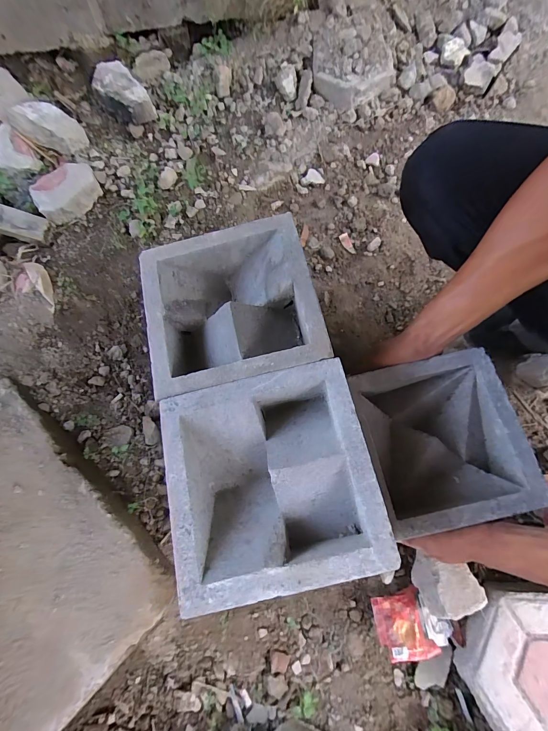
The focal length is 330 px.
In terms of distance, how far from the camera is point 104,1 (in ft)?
2.37

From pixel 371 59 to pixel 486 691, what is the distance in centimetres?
126.9

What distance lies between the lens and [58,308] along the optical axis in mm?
708

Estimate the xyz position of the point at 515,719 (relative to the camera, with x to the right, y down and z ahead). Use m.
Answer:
(0.311, 0.456, 0.428)

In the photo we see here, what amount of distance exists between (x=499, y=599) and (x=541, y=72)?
119.6 cm

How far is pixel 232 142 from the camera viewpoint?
0.84 meters

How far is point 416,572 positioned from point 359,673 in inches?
6.73

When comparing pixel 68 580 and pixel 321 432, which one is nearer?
pixel 321 432

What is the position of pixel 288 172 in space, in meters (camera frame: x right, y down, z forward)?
(0.035, -0.484, 0.833)

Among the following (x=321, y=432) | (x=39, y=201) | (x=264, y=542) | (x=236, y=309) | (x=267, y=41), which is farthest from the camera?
(x=267, y=41)

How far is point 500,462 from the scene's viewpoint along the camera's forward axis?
0.42 meters

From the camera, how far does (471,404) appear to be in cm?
43.3

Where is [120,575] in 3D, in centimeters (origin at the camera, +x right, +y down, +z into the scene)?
(-22.7, 31.0, 49.0)

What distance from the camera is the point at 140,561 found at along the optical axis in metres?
0.50

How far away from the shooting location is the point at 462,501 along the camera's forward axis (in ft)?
1.30

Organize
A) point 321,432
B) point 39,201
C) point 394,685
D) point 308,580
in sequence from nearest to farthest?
point 308,580 < point 321,432 < point 394,685 < point 39,201

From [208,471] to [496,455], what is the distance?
36.5 cm

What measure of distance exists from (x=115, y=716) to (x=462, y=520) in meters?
0.61

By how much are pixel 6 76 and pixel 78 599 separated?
114.2cm

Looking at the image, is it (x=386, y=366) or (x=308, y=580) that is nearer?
(x=308, y=580)

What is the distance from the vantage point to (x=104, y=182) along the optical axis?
2.723 ft

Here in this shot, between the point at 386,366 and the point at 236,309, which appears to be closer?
the point at 236,309

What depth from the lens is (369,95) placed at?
857 mm
